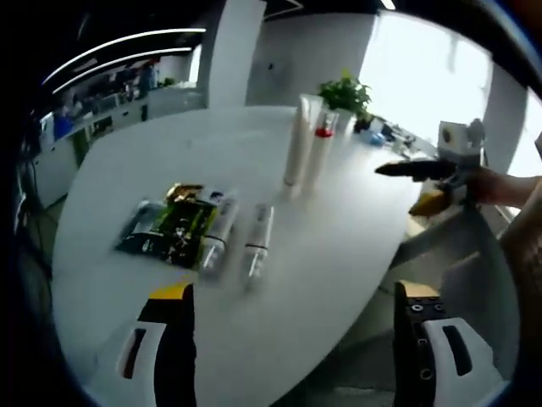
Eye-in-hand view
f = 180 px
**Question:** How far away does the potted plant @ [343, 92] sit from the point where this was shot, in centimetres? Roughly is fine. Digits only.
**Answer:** 85

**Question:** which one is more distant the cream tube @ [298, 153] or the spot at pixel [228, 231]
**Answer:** cream tube @ [298, 153]

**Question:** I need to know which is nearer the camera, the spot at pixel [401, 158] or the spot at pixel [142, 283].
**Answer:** spot at pixel [142, 283]

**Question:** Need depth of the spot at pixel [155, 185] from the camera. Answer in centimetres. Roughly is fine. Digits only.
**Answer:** 29

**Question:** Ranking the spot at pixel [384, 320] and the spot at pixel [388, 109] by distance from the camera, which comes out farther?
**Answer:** spot at pixel [388, 109]

